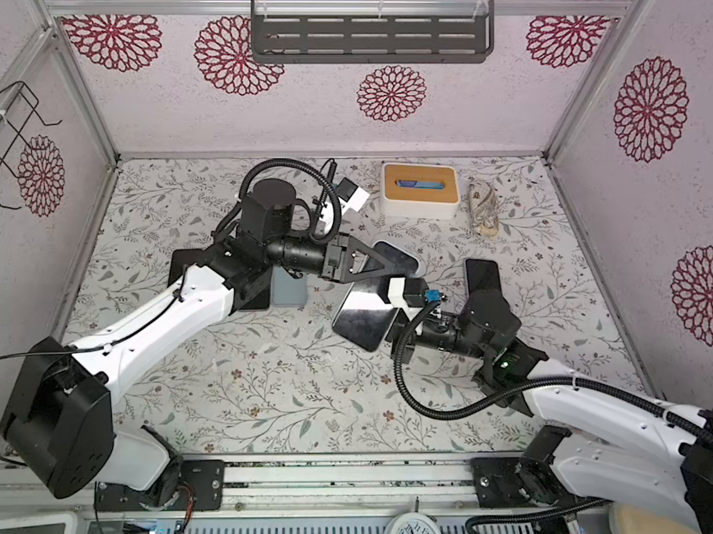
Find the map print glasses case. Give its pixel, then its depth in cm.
(482, 200), 110.4 cm
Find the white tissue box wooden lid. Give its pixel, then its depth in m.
(408, 191), 1.104 m
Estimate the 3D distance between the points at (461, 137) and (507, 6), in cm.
39.2
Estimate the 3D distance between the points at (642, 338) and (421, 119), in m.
0.684
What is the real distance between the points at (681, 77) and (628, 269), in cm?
40.5
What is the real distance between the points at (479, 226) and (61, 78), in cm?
99.8
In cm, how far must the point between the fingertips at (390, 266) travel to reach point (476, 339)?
14.8
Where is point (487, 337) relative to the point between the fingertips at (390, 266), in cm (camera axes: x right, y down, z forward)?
11.7, 8.5, -5.8
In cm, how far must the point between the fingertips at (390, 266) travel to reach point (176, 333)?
30.6
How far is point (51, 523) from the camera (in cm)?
68.7
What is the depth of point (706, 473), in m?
0.417
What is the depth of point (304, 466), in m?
0.788
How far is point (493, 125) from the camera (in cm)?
122.8
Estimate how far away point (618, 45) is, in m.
1.004
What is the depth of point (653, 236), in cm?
92.5
